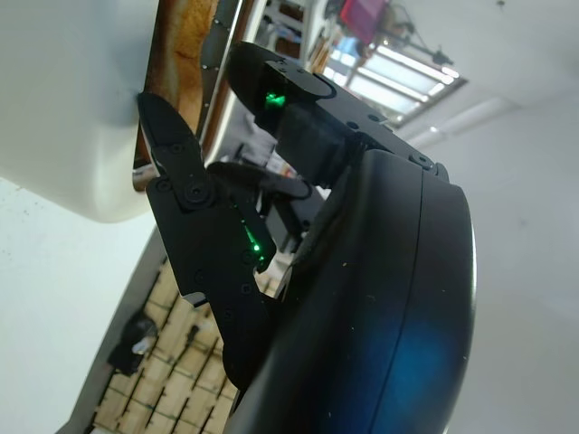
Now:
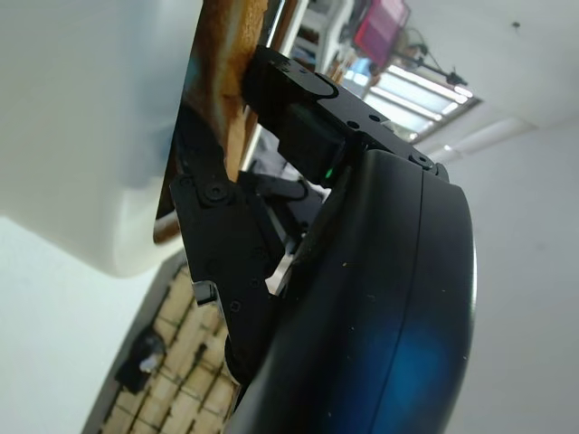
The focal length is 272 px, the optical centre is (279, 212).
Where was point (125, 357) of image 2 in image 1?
[116, 341]
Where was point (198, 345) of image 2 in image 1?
[190, 327]
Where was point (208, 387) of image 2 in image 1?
[201, 366]
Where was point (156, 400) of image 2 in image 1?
[149, 380]
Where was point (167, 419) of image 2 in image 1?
[162, 399]
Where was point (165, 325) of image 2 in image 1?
[156, 309]
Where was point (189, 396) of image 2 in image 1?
[183, 375]
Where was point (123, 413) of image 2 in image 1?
[117, 395]
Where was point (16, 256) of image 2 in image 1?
out of view
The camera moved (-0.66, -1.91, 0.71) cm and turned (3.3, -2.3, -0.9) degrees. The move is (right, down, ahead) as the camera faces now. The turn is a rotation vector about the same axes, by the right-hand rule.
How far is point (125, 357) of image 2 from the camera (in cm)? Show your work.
Same point in image 1: (116, 341)
Lens distortion: small
Corrected for the turn = (116, 341) rotated by (-3.3, 2.3, 0.9) degrees = (124, 355)
Disparity in y = 355 - 357 = -2 px, too small to triangulate
Depth ~ 228.5 cm
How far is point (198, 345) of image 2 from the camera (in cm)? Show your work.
Same point in image 1: (190, 327)
Lens distortion: small
Corrected for the turn = (190, 327) rotated by (-3.3, 2.3, 0.9) degrees = (198, 343)
Disparity in y = 343 - 345 = -2 px, too small to triangulate
Depth ~ 248.2 cm
